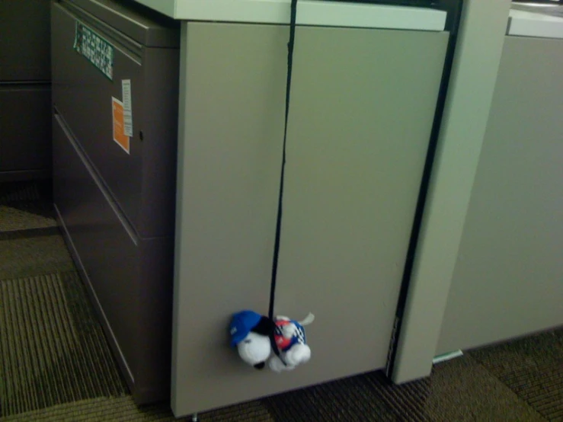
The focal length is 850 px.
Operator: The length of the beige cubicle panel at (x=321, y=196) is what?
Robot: ~0.68 m
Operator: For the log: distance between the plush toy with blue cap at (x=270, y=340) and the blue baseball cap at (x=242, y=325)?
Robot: ~0.06 m
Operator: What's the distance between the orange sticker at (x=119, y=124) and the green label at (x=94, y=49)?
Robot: ~0.20 m
